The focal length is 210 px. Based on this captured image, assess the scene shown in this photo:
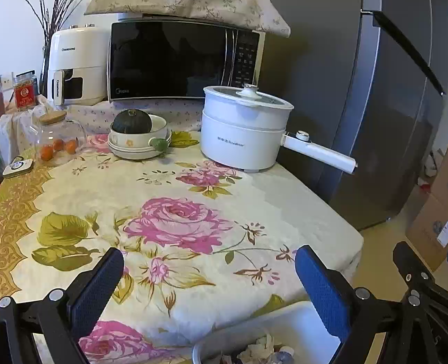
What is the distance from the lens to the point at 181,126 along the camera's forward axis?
700mm

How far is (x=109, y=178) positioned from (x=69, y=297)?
41.7cm

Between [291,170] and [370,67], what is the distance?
1.553 ft

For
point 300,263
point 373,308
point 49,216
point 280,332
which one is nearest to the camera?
point 373,308

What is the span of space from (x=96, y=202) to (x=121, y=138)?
0.175 metres

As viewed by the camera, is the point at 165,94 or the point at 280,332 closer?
the point at 280,332

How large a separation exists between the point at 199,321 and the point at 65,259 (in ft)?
0.699

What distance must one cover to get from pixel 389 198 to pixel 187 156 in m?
0.929

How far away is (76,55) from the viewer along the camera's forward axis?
47.3 cm

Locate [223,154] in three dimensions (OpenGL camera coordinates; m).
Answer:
(-0.001, 0.066, -0.511)

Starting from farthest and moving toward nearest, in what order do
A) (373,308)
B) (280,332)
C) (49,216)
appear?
1. (280,332)
2. (49,216)
3. (373,308)

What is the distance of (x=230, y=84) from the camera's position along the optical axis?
0.624 meters

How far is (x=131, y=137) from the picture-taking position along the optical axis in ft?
1.488

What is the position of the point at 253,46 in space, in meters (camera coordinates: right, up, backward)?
(0.099, 0.429, -0.571)

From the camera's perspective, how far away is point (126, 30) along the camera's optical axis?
43.6cm

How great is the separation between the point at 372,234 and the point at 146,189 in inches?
40.97

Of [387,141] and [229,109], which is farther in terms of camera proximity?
[387,141]

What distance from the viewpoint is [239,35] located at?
1.771 ft

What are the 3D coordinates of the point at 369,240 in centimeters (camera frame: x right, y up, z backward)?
(70.0, -26.7, -82.0)

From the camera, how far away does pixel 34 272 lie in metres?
0.196

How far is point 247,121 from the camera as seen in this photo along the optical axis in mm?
455

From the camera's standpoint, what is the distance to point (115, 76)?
50.3cm

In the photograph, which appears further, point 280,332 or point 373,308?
point 280,332
